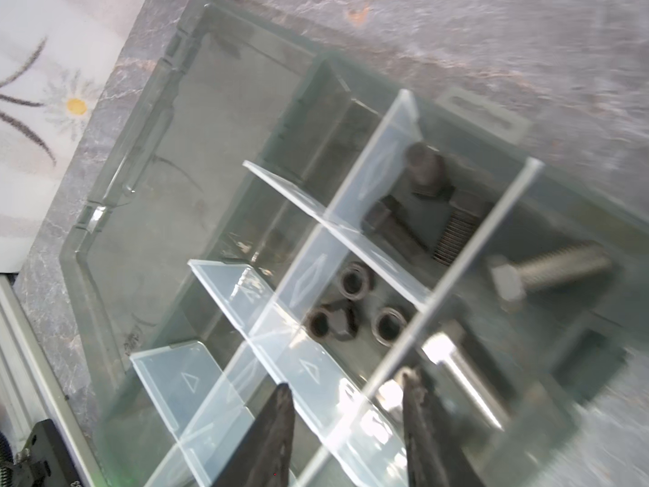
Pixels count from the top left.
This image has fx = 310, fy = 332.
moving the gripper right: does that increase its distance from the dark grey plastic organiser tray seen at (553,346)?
nope

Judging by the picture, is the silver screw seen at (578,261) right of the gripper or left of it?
right

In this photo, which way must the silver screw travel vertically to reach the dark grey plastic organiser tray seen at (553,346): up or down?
down

